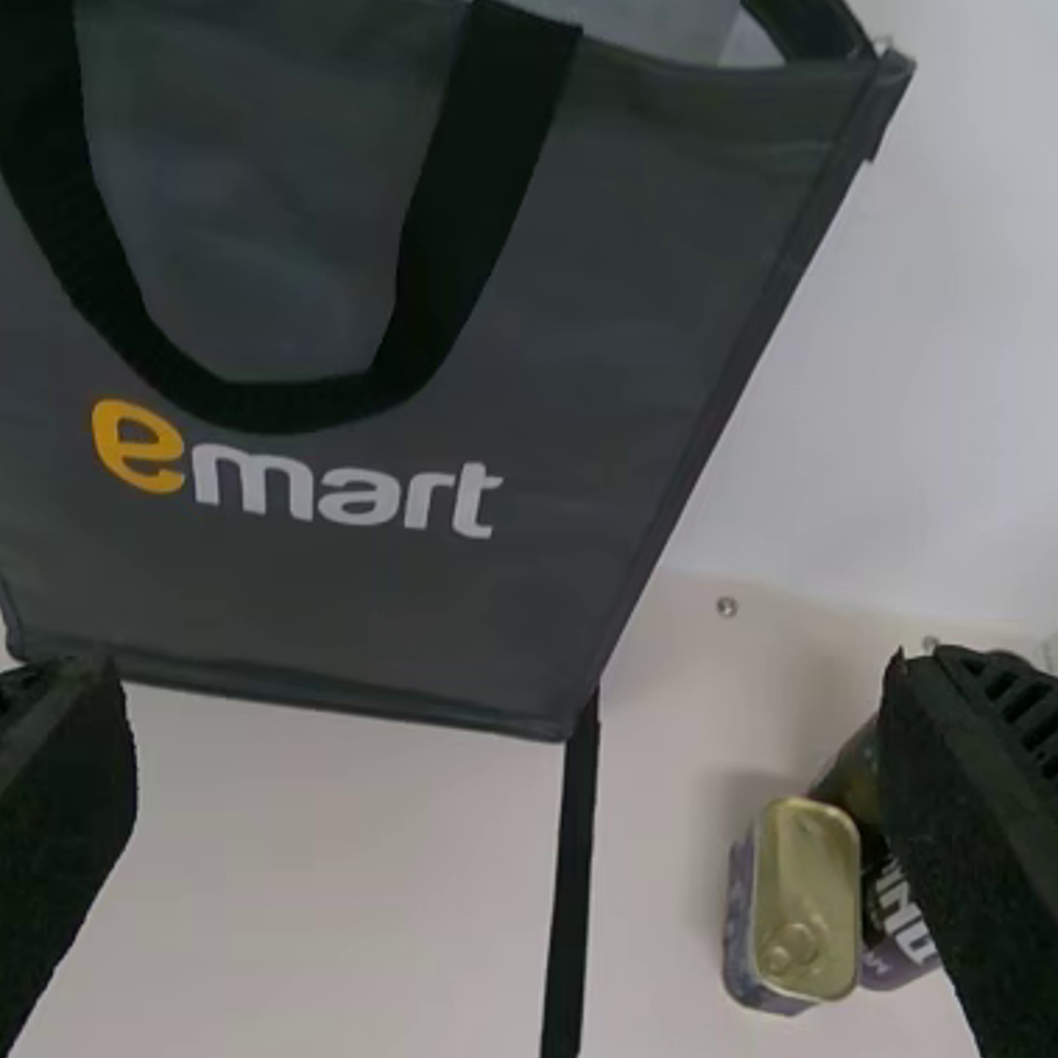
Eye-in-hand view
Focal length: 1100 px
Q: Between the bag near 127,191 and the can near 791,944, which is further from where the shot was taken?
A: can
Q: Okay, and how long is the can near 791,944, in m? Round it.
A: 0.10
